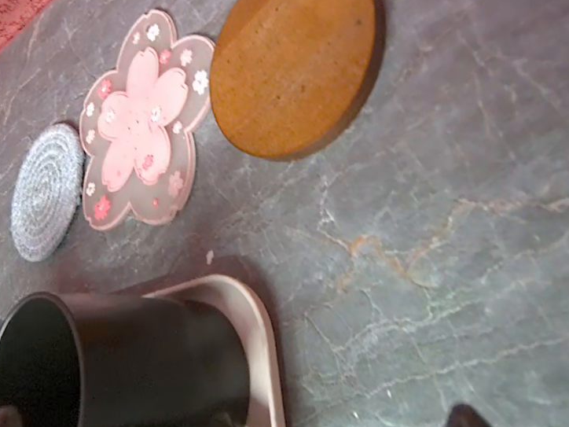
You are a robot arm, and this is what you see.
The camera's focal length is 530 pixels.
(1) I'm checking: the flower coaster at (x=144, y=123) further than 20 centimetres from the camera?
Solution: yes
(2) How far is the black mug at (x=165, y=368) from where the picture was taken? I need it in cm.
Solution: 23.3 centimetres
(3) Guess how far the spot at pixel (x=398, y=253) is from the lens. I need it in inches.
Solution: 9.4 inches
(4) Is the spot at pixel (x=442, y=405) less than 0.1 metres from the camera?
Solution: no
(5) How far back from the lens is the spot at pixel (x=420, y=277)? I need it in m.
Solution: 0.233 metres
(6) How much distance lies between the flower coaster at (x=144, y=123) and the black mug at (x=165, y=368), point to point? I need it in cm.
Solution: 18.1 centimetres
